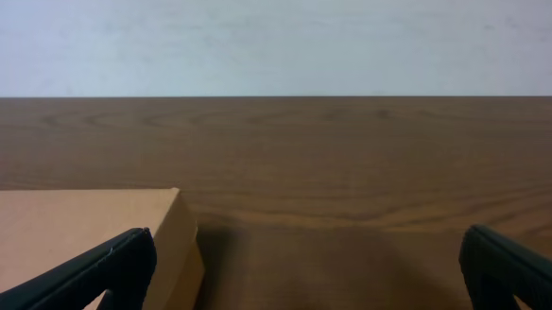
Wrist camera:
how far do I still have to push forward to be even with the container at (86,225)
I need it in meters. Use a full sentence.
Looking down the gripper's axis, the fingertips are behind the container at (86,225) by 0.083 m.
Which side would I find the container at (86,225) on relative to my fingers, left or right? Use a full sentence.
Relative to the gripper, the container at (86,225) is on the left.
